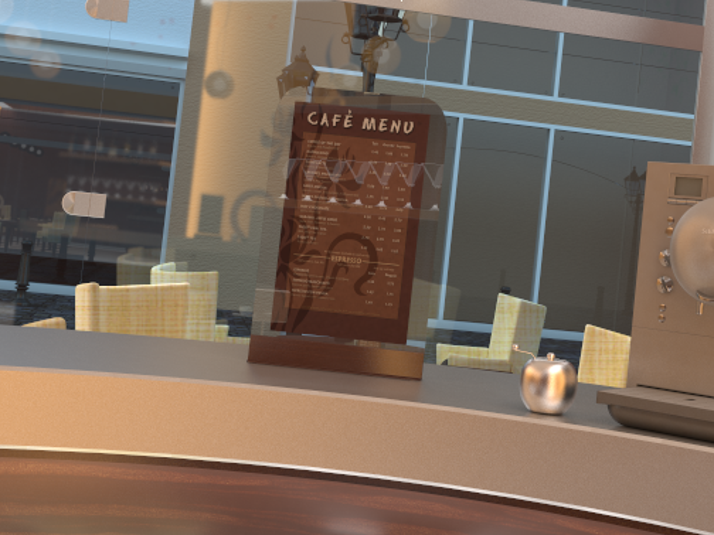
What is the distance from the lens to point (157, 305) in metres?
5.31

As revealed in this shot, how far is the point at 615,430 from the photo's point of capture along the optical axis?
1.51 m

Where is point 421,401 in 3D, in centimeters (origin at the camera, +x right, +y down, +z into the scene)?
(8, 17, 161)

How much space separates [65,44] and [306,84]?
122 cm

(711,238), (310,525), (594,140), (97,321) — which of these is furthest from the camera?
(594,140)

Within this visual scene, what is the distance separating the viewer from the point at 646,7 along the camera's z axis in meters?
6.77

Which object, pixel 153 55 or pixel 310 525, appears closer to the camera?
pixel 310 525

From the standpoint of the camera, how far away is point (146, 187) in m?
6.45

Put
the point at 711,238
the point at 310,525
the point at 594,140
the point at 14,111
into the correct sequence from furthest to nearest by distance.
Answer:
the point at 594,140 > the point at 14,111 > the point at 310,525 > the point at 711,238

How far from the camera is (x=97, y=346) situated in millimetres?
1886

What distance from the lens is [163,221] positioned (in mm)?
6473

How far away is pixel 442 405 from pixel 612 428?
213mm

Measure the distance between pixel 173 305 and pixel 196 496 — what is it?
11.7 feet

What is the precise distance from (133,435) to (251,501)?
0.26 m

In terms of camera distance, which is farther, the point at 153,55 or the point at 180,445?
the point at 153,55

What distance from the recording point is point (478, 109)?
667 centimetres

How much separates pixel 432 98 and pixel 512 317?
1.25 meters

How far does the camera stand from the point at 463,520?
69.3 inches

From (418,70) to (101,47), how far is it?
1.63 meters

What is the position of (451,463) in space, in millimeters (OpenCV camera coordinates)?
(118, 243, 1582)

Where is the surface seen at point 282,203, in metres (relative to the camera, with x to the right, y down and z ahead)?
(-0.11, -0.10, 1.87)

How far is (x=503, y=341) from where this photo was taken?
6740 mm
